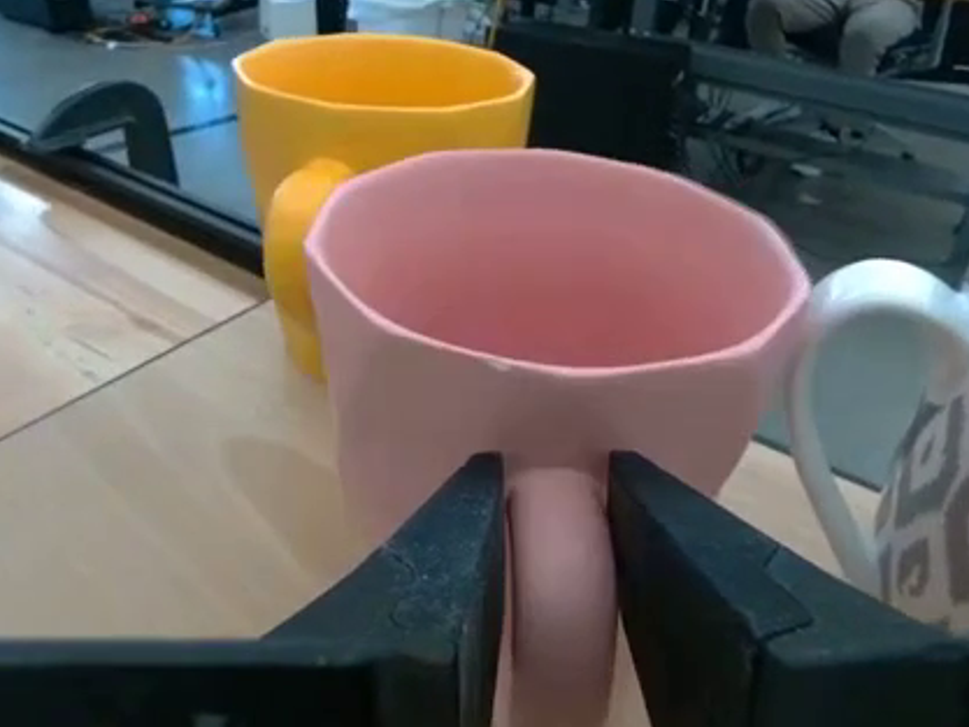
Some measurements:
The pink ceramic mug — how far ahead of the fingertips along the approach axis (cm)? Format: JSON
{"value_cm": 7.3}

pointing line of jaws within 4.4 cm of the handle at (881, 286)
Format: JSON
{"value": false}

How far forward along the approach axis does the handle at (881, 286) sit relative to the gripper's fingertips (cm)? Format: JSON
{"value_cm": 4.0}

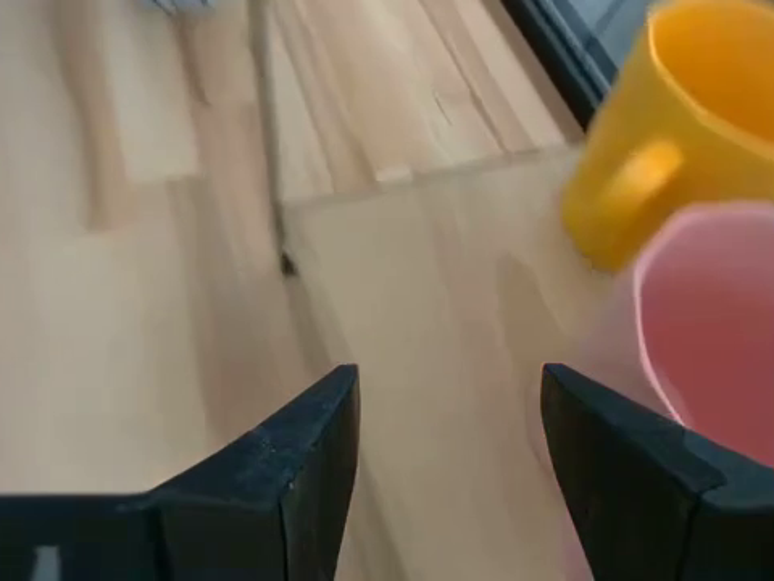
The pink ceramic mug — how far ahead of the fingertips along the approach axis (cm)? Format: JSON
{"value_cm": 6.5}

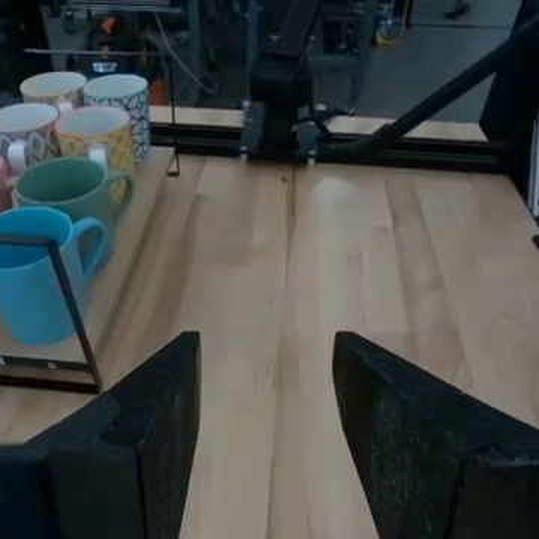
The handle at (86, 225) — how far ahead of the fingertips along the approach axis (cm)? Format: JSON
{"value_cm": 32.5}

